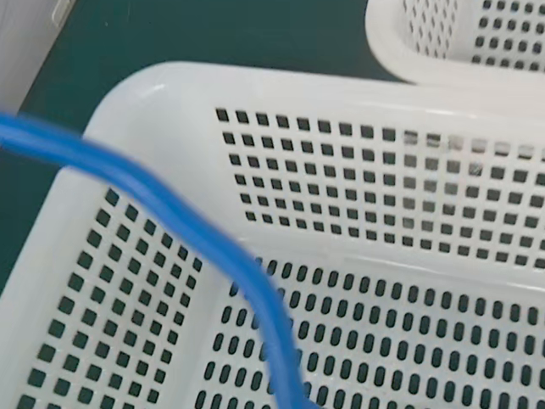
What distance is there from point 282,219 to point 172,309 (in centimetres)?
7.8

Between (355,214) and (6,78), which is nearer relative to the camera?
(355,214)

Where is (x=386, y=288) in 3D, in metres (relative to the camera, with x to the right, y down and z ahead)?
(0.066, 0.045, 0.318)

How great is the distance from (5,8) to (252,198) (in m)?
0.275

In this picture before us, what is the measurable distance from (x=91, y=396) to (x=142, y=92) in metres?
0.136

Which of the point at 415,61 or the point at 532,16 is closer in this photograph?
the point at 415,61

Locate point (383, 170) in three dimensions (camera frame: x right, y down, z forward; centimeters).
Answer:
(5.6, -1.5, 28.0)

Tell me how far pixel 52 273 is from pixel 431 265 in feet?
0.624

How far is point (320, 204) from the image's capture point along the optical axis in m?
0.313

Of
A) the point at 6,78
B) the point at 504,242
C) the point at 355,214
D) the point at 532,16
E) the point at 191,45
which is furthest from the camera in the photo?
the point at 6,78

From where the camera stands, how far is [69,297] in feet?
0.875

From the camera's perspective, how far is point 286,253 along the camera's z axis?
13.50 inches

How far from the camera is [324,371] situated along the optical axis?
1.010 feet

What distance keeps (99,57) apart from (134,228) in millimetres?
212

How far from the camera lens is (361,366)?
11.94 inches

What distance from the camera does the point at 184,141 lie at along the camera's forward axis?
0.305 metres

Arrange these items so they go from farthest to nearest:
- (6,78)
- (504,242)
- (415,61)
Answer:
1. (6,78)
2. (504,242)
3. (415,61)

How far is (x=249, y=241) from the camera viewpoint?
351mm

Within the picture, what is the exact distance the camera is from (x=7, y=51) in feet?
1.613

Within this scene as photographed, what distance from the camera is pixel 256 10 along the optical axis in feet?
1.491

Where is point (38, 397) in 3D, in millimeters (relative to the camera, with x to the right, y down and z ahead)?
(-96, 77, 252)

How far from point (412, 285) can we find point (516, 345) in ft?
0.213

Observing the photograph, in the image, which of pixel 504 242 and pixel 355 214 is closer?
pixel 504 242
